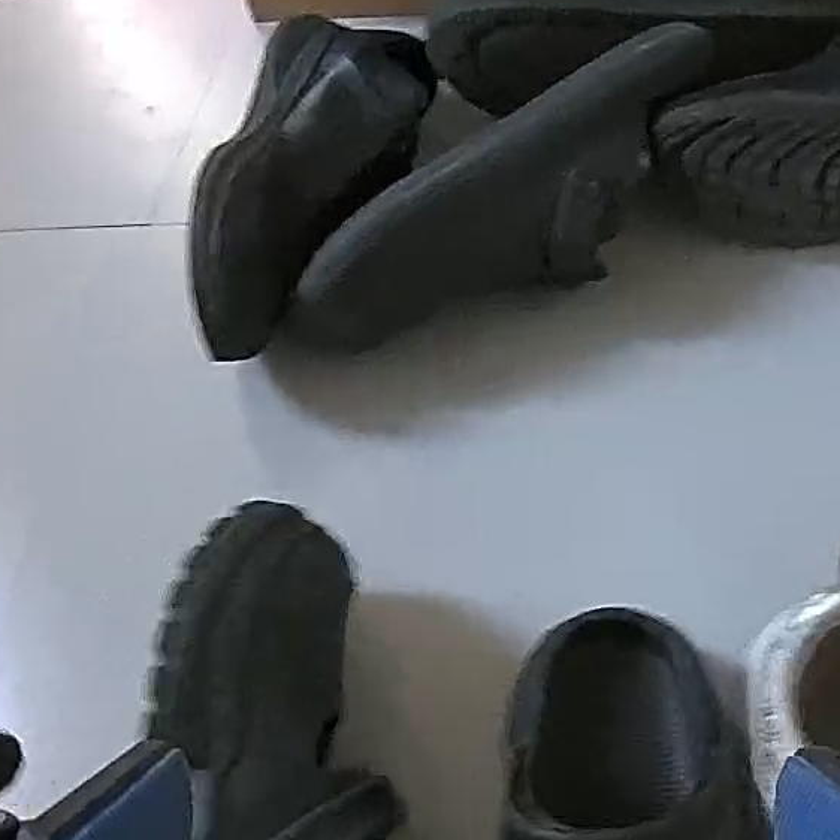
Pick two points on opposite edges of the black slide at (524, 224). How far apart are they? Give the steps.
Real size ~ 9.5 cm
Edge pixels: (472, 139), (561, 284)
Apparent size = sqrt((561 - 472)**2 + (284 - 139)**2) = 170 px
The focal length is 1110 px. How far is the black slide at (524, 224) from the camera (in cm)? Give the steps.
Distance = focal length * real size / apparent size = 1110 * 9.5 / 170 = 62.0 cm
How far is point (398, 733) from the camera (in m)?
0.546
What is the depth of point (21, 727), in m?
0.566
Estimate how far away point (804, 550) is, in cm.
56.8
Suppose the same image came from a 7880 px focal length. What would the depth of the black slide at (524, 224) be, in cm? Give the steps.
Distance = focal length * real size / apparent size = 7880 * 9.5 / 170 = 440.4 cm
